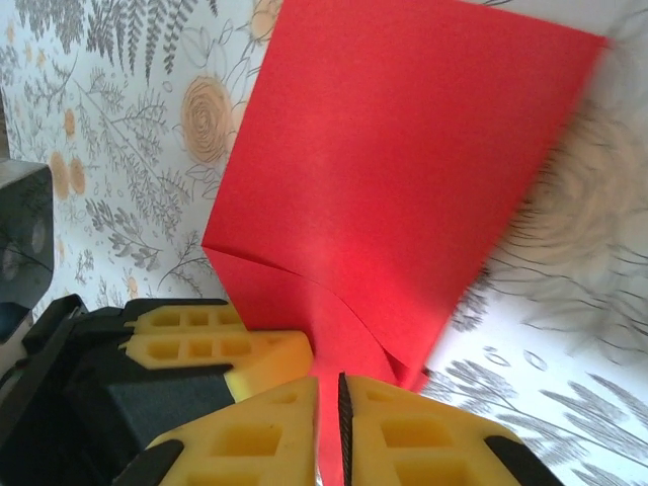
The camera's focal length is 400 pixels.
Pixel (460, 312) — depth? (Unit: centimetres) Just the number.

12.0

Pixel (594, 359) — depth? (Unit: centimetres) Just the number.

9.8

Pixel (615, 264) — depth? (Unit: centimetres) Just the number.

9.3

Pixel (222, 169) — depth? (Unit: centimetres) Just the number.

18.3

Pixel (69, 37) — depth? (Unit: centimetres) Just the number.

26.9

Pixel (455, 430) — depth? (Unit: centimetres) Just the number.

6.4

